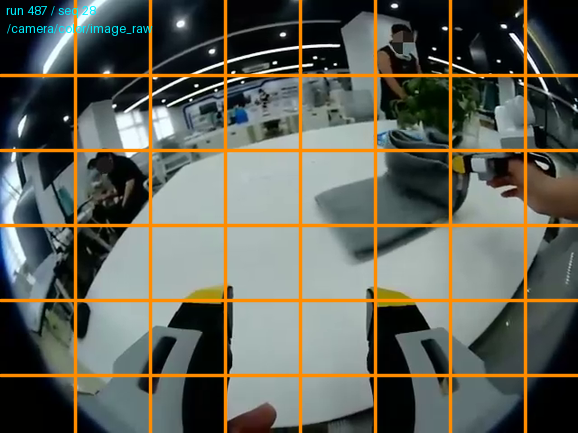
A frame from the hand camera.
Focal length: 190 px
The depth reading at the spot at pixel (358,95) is 2.26 m.
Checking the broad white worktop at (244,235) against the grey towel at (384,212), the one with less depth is the grey towel.
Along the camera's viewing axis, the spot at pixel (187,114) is 4.75 m out.
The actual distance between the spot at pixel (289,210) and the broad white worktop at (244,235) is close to 0.10 m.
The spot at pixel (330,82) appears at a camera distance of 4.88 m.
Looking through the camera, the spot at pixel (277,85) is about 4.88 m away.
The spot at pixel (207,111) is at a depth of 4.60 m.
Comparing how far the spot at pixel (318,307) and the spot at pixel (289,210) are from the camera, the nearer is the spot at pixel (318,307).
